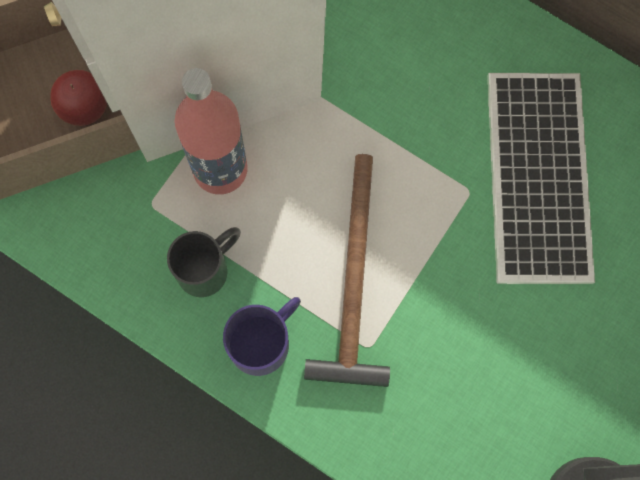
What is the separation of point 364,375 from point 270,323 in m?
0.14

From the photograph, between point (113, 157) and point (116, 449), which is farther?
point (116, 449)

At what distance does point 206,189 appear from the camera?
1259mm

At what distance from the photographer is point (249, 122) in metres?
1.28

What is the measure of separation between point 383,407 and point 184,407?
0.75 m

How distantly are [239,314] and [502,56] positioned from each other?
0.53 metres

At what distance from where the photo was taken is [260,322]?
1226mm

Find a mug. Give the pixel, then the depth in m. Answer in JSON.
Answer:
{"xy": [200, 261], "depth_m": 1.243}

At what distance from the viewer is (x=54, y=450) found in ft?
6.03

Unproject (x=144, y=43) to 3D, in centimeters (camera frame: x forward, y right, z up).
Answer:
(96.0, -18.2, 20.4)

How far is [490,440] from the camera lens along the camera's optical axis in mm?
1201

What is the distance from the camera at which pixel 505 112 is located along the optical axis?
128.9cm

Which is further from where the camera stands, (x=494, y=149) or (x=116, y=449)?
(x=116, y=449)

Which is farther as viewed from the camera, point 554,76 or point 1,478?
point 1,478

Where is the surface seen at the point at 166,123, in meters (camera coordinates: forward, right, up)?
(1.178, -0.195, 0.148)

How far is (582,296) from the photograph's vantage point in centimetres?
124.7

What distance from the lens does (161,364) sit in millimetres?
1881

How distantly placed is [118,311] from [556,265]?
1.929 ft
